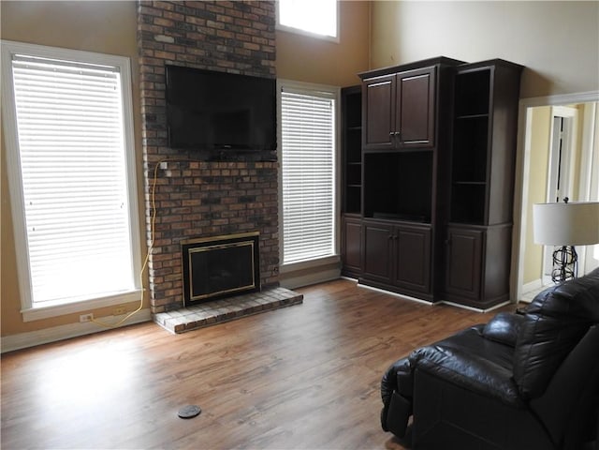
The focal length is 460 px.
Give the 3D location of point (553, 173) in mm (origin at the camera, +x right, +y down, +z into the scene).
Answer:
(3028, -608, 5484)

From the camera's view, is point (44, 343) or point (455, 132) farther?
point (455, 132)

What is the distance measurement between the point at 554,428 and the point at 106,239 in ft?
12.1

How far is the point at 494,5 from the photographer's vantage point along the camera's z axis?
4.82m

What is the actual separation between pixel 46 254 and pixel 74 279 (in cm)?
33

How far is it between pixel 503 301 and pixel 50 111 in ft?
15.3

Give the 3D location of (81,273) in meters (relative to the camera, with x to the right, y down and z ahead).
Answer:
(-1.93, 0.43, 4.09)

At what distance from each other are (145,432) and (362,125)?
13.0 feet

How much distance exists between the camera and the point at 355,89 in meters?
5.69

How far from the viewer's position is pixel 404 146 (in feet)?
16.2

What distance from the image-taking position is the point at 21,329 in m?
3.80

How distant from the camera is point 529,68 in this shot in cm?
461

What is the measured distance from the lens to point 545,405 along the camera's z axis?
186 centimetres

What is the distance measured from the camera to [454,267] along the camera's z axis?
4820mm

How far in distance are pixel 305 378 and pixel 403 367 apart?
1.03 m

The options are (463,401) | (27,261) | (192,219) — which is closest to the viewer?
(463,401)

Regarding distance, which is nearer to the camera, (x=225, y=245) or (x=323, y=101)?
(x=225, y=245)

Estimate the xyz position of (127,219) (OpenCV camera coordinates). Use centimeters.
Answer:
(-159, -5, 426)

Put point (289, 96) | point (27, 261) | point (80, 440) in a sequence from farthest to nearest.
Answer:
point (289, 96)
point (27, 261)
point (80, 440)

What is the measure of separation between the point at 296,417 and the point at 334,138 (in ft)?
12.7

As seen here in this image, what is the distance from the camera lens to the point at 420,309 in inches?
185

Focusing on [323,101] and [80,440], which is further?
[323,101]

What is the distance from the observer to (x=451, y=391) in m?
2.18
